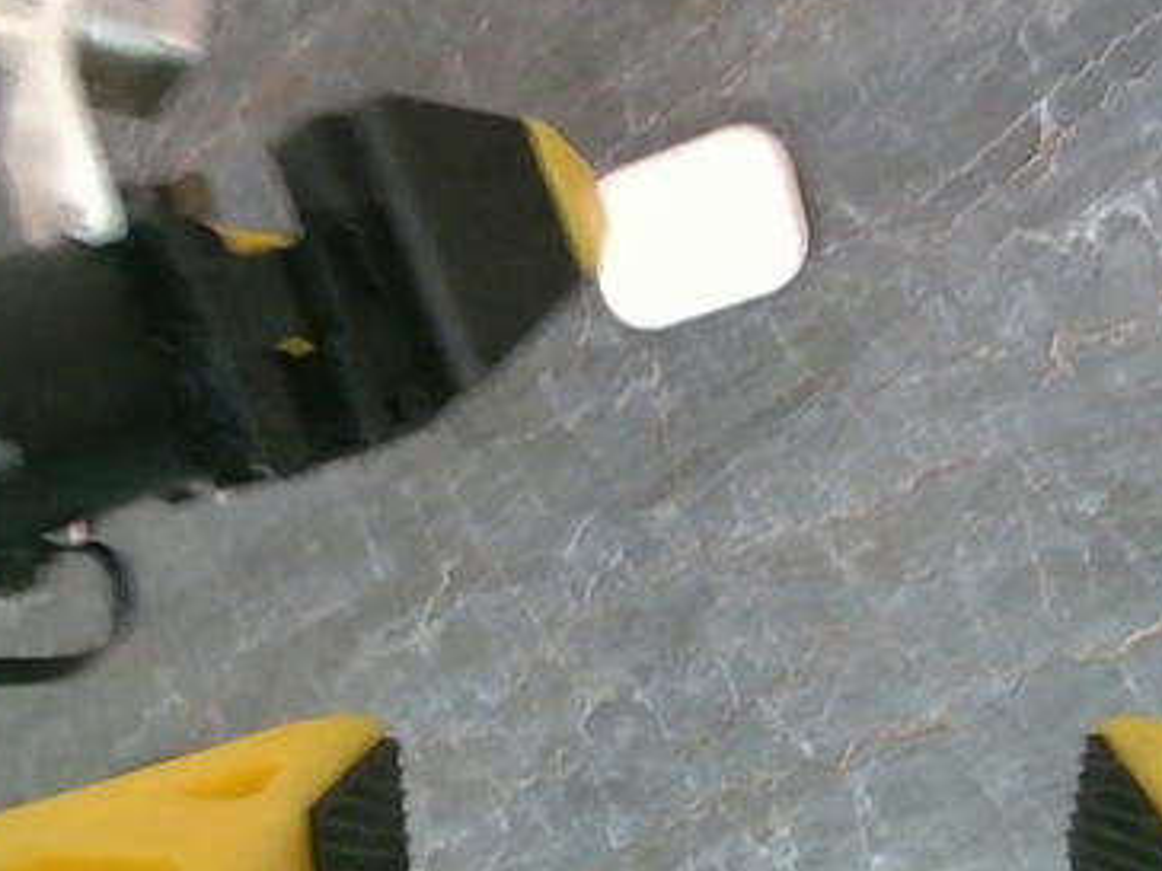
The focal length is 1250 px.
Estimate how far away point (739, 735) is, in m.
0.33
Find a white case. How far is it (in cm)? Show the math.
Location: (703, 224)
Edge pixels: (669, 149), (721, 306)
Size in the image = sqrt((721 - 669)^2 + (306 - 149)^2) = 165 px
True size: about 4.3 cm
Distance from the camera = focal length * true size / size in the image = 1250 * 4.3 / 165 = 32.6 cm
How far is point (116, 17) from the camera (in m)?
0.25
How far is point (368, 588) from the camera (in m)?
0.38
